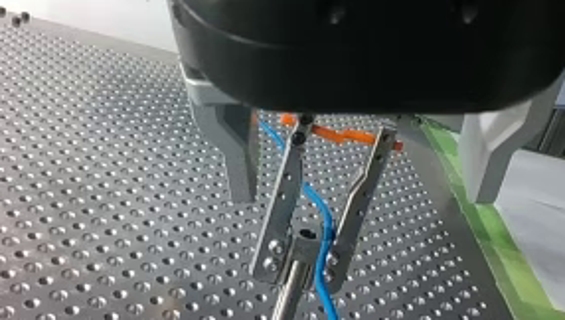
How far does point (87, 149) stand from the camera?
0.498 meters

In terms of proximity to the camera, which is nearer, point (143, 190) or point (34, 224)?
point (34, 224)

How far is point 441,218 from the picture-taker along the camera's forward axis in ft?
1.780

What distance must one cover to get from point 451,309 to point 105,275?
0.228 metres

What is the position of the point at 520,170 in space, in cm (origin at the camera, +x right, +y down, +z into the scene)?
(30.0, 1.4, 74.2)

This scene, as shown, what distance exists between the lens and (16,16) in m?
0.793

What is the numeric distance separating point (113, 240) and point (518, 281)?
1.014 feet

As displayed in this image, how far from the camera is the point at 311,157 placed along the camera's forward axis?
0.603 meters

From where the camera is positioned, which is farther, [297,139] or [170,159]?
[170,159]

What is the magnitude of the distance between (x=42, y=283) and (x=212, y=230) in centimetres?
12.0

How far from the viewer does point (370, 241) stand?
1.532 ft

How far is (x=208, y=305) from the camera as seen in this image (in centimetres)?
35.2

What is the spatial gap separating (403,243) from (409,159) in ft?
0.682

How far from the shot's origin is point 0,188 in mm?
414

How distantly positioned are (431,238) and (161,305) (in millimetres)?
251

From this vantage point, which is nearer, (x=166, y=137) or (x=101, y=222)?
(x=101, y=222)

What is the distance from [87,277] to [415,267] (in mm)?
233

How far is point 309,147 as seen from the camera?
626mm

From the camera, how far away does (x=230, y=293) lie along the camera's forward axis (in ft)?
1.219

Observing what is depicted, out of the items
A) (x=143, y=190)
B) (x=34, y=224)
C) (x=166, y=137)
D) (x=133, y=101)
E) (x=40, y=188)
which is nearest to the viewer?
(x=34, y=224)

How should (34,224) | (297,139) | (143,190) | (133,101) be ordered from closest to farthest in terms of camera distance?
1. (297,139)
2. (34,224)
3. (143,190)
4. (133,101)

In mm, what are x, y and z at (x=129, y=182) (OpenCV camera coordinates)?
(-116, 17, 463)

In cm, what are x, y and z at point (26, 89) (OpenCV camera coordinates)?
(-23.9, -6.6, 58.0)
